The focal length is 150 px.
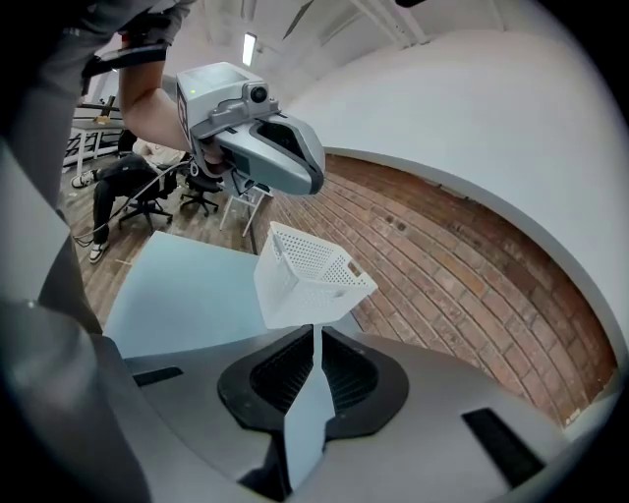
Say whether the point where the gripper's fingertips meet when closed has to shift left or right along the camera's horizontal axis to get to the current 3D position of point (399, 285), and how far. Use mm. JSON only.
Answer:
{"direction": "right", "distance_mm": 330}

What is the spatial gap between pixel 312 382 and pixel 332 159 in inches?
51.30

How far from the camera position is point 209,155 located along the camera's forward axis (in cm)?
12.1

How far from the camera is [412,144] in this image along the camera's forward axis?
44.0 cm

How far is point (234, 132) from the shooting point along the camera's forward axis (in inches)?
4.18

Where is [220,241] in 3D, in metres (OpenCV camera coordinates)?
(-1.174, -0.159, 1.678)

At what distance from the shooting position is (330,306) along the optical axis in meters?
0.412

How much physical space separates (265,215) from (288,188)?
193.1cm

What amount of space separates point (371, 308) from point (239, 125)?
0.668 metres

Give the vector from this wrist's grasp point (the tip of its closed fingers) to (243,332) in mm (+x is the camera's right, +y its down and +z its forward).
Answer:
(-167, 138, 211)

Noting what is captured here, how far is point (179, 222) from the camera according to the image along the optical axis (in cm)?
144.6

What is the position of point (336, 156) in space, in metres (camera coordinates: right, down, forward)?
(0.165, -0.744, 1.017)

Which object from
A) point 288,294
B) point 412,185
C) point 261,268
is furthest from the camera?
point 412,185

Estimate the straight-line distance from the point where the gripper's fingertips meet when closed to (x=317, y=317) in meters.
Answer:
0.359

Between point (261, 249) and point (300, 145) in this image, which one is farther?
point (261, 249)

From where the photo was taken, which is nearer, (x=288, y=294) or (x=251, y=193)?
(x=288, y=294)

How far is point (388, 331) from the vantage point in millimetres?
503

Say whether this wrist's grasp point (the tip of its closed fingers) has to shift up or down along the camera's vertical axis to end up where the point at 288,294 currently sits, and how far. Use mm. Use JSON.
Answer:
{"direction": "down", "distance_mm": 30}

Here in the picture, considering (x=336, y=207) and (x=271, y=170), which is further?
(x=336, y=207)

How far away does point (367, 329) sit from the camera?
0.570 meters

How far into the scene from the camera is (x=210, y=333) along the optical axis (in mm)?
268

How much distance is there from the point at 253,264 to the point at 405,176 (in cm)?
76.7

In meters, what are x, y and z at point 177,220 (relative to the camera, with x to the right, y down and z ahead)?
(-1.702, -0.415, 1.440)

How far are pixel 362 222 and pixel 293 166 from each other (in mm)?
676

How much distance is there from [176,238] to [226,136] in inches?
19.87

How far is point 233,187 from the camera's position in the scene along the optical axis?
0.174 metres

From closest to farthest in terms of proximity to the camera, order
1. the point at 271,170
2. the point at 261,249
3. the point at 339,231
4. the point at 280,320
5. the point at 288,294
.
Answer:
the point at 271,170
the point at 288,294
the point at 280,320
the point at 339,231
the point at 261,249
